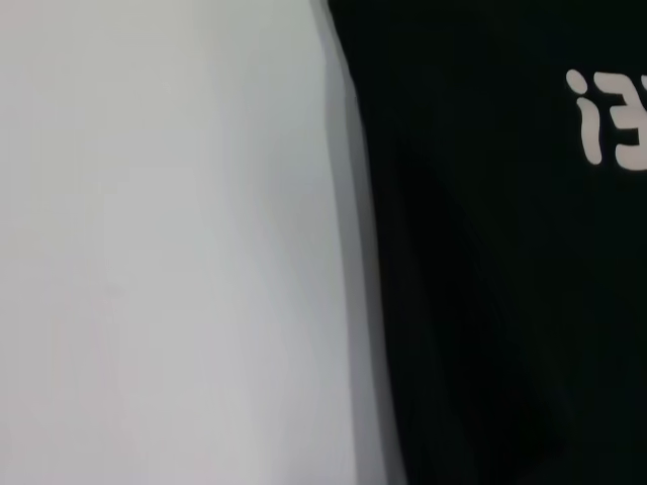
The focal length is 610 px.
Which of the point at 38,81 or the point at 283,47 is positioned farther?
the point at 283,47

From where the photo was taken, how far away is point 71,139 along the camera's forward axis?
18.3 cm

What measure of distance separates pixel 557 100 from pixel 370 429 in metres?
0.187

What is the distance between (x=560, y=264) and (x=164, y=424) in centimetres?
17.5

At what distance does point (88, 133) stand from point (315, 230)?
0.079 meters

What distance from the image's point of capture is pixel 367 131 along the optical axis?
0.777 ft

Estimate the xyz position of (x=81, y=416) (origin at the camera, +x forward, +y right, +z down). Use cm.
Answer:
(16.3, -6.2, 4.5)

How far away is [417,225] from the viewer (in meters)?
0.222

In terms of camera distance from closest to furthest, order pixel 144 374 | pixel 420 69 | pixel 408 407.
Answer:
pixel 144 374, pixel 408 407, pixel 420 69

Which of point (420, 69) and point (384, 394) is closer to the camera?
point (384, 394)

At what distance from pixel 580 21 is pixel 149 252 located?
0.265 meters

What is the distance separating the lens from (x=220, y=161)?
20.4 cm

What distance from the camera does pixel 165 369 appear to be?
0.580 ft

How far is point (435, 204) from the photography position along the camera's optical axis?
0.223 meters

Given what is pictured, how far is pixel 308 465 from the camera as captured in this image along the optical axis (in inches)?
7.44

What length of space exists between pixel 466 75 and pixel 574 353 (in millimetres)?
124

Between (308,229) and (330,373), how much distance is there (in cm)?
4.9

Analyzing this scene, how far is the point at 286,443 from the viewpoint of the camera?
0.616 ft

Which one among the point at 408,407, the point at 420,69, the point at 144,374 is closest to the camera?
the point at 144,374

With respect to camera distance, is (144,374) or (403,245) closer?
(144,374)

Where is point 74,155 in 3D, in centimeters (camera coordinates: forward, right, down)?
(18.2, -7.1, -2.7)

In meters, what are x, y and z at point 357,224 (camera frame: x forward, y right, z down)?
(0.223, 0.015, -0.008)

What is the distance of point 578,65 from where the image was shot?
0.314 m
